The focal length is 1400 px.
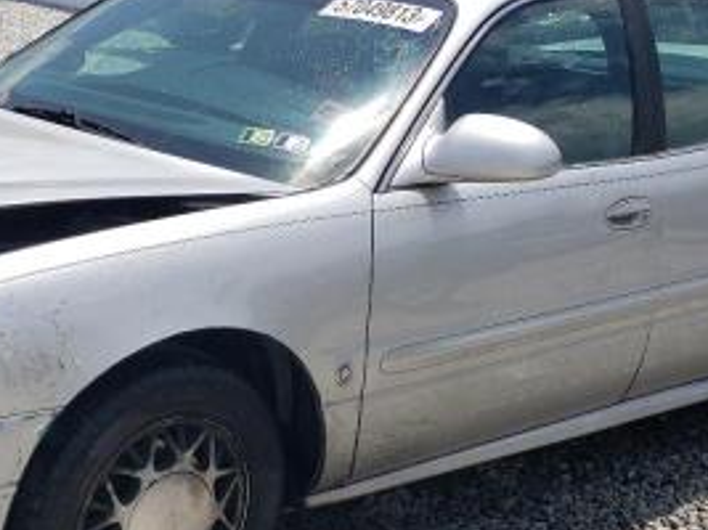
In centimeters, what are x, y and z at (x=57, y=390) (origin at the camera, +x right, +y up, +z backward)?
(-57, -24, -264)

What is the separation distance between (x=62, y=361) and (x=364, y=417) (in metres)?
0.89

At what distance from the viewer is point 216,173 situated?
319 cm

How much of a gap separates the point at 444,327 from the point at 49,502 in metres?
1.13

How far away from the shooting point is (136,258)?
2.80 m

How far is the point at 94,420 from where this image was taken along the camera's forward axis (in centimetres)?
274

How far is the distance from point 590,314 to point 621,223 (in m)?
0.26

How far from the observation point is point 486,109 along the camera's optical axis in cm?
361

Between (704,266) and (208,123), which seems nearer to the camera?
(208,123)

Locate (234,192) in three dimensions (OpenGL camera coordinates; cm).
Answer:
(-27, 16, -309)

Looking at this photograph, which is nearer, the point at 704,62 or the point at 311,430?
the point at 311,430

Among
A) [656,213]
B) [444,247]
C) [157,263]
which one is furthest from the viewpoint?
[656,213]

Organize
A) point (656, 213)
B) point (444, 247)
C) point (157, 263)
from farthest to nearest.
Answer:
point (656, 213) > point (444, 247) > point (157, 263)

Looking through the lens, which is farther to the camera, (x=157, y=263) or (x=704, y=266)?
(x=704, y=266)

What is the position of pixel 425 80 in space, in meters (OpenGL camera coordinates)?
(0.17, 0.45, -3.46)

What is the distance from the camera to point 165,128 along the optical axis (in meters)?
3.46

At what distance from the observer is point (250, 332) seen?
2991 millimetres

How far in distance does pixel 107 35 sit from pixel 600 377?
1.70m

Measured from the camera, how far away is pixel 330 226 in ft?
10.3

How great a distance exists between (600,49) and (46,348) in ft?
6.80

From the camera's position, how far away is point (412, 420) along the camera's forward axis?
3.42m

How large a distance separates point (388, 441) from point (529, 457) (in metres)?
1.27

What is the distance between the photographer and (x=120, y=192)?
2940mm
